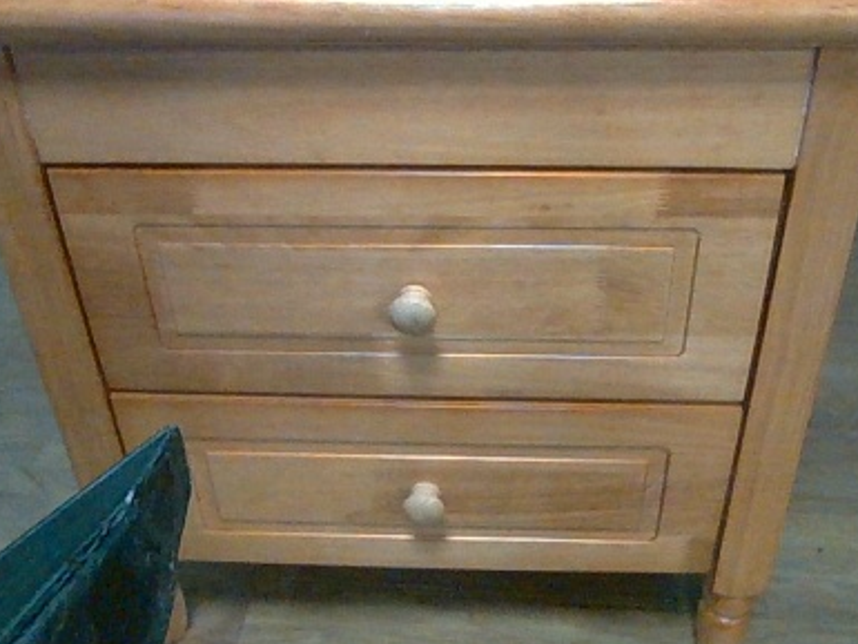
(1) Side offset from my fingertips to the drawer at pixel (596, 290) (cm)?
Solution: About 6 cm right, I think.
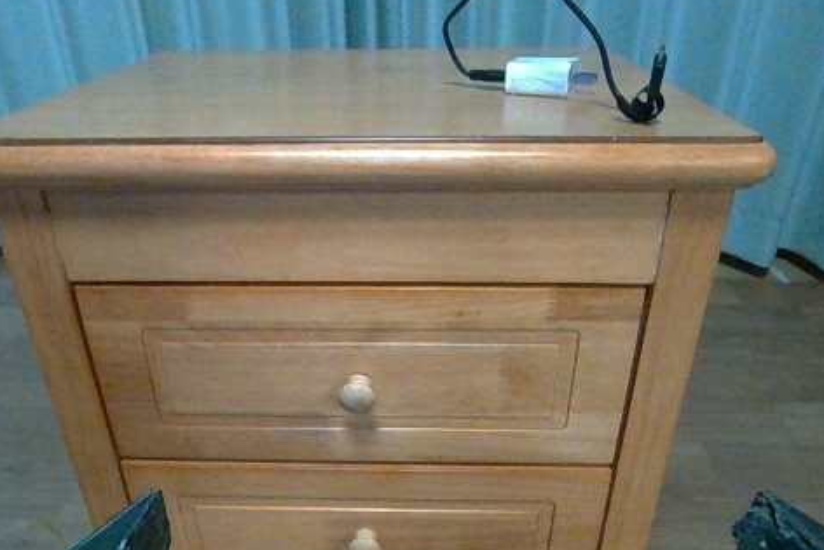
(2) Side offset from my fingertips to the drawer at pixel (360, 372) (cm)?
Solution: About 3 cm left, I think.
